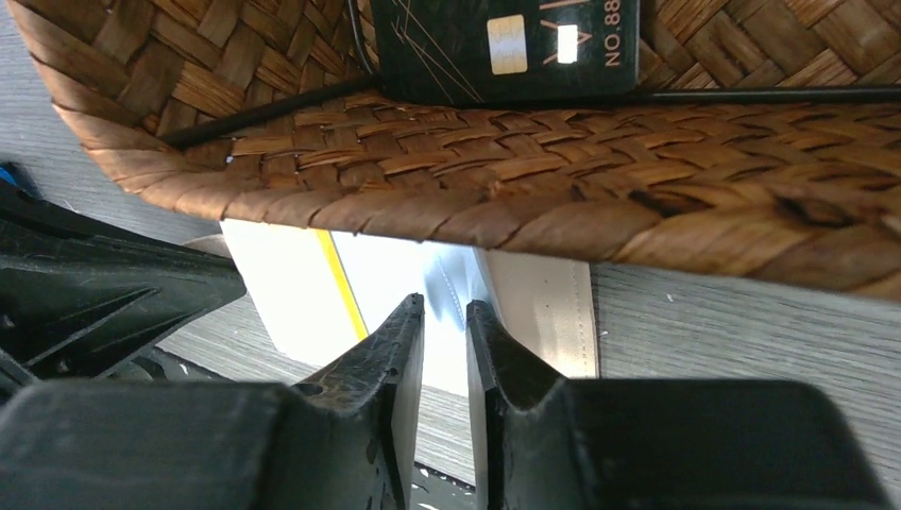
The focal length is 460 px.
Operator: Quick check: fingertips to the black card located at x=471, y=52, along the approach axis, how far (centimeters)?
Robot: 1.7 centimeters
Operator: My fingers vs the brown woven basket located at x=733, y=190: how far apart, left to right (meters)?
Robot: right 0.030 meters
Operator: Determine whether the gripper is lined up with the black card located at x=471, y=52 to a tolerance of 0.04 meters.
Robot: no
